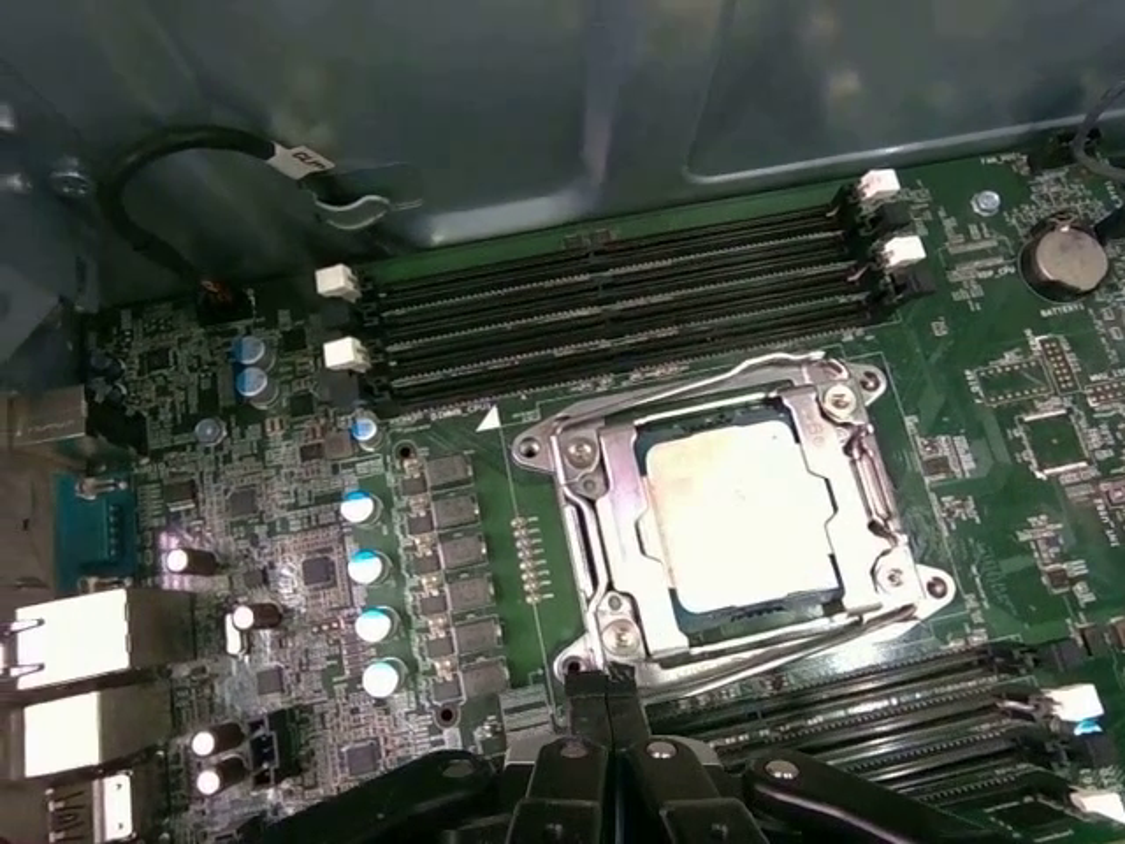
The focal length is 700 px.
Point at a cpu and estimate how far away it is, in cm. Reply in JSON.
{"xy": [739, 512], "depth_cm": 17.2}
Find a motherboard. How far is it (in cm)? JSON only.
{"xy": [264, 579], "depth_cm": 17.3}
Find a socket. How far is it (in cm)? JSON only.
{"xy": [580, 530], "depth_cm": 17.5}
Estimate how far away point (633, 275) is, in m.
0.194
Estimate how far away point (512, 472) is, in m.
0.182
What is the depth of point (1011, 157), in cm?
20.9
